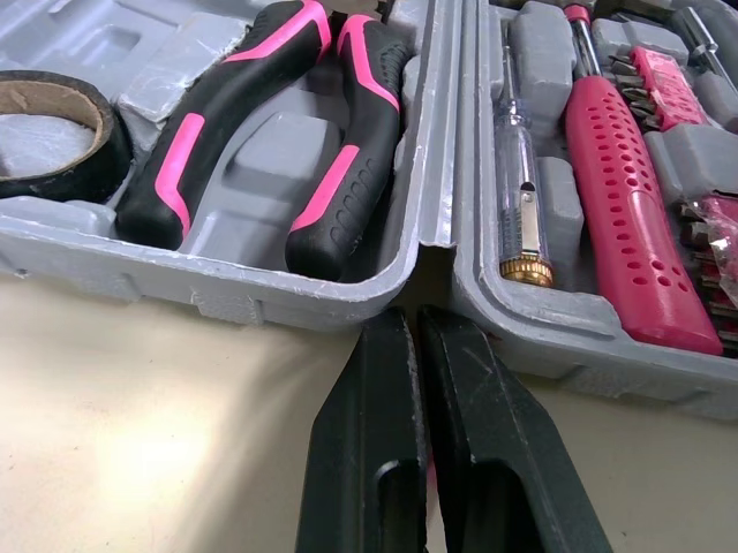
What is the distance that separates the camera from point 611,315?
87 millimetres

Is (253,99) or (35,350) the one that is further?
(253,99)

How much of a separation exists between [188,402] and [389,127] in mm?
76

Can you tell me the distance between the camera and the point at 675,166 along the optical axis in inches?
4.94

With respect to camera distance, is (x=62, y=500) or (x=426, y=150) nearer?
(x=62, y=500)

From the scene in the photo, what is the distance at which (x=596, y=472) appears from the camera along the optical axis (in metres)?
0.09

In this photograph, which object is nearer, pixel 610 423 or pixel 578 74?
pixel 610 423

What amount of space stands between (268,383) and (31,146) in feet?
0.24

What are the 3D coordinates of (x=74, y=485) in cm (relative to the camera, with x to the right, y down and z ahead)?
(-5.1, 3.6, 7.8)

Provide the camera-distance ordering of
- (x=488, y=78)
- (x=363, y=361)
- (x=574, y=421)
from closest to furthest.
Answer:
(x=363, y=361), (x=574, y=421), (x=488, y=78)

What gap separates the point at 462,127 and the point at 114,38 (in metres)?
0.10

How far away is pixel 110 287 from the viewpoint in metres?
0.09

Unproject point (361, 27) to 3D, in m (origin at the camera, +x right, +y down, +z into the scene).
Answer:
(-0.003, -0.072, 0.131)

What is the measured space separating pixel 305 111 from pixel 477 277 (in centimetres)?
7.4

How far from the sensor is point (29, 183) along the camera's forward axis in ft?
0.28

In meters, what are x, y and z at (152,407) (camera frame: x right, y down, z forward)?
(-0.042, 0.025, 0.086)

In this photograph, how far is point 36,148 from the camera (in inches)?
3.90

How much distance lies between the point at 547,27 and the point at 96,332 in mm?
168

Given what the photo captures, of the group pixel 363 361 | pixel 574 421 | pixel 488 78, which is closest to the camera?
pixel 363 361

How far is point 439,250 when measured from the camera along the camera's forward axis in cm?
9.4

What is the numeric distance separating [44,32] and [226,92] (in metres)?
0.06

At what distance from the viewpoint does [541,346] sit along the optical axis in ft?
0.27

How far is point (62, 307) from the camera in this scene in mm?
94
